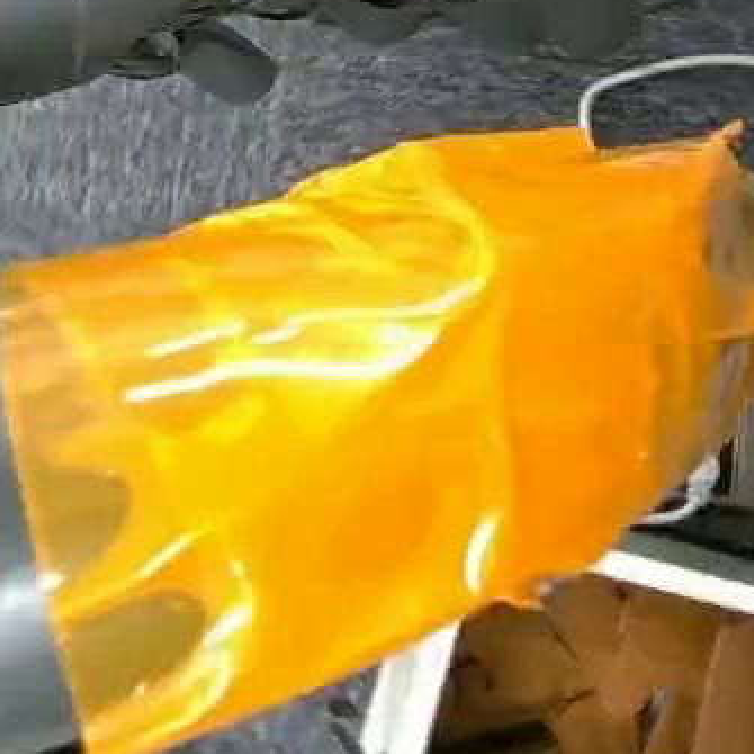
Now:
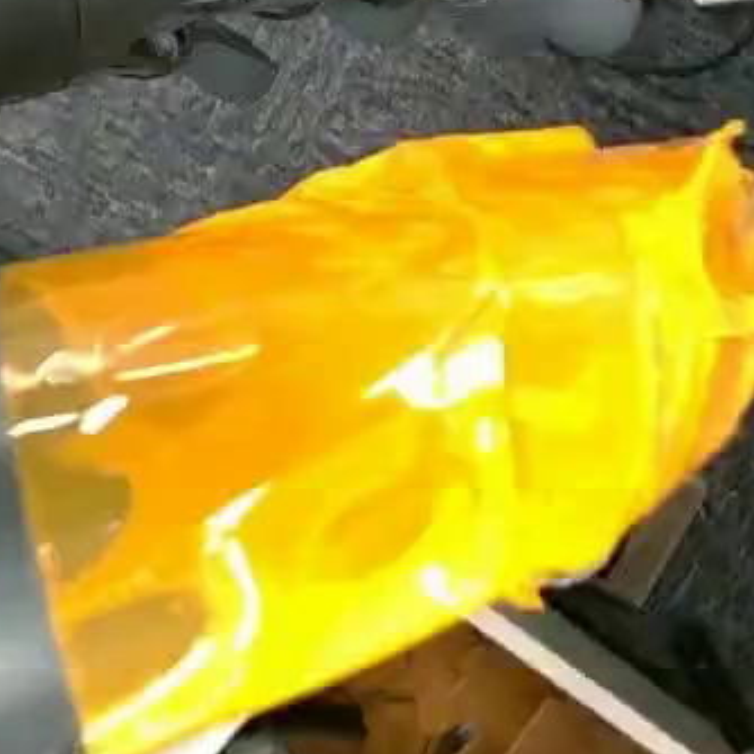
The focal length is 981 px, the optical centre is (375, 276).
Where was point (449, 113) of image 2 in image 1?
[384, 118]
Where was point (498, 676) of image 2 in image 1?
[659, 625]
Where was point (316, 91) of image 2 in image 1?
[256, 149]
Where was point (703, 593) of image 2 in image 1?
out of view
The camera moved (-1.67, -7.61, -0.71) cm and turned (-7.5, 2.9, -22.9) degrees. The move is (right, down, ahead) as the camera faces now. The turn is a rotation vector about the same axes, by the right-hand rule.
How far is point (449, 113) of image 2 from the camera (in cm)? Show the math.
Match in image 1: (384, 118)
Lens distortion: small
Corrected for the turn = (384, 118) rotated by (7.5, -2.9, 22.9) degrees = (424, -7)
Parallax in y = -7 - 113 = -120 px
Pixels from centre = -7 - 276 = -283 px
Depth = (focal length * move down - pixels from centre * move ahead) / parallax = (981 * (-7.61) - (-283) * (-0.71)) / (-120) = (-7465.41 - 200.93) / (-120) = -7666.34 / (-120) = 63.9 cm
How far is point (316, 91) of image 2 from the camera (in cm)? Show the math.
Match in image 1: (256, 149)
Lens distortion: small
Corrected for the turn = (256, 149) rotated by (7.5, -2.9, 22.9) degrees = (289, -30)
Parallax in y = -30 - 91 = -121 px
Pixels from centre = -30 - 276 = -306 px
Depth = (focal length * move down - pixels from centre * move ahead) / parallax = (981 * (-7.61) - (-306) * (-0.71)) / (-121) = (-7465.41 - 217.26) / (-121) = -7682.67 / (-121) = 63.5 cm
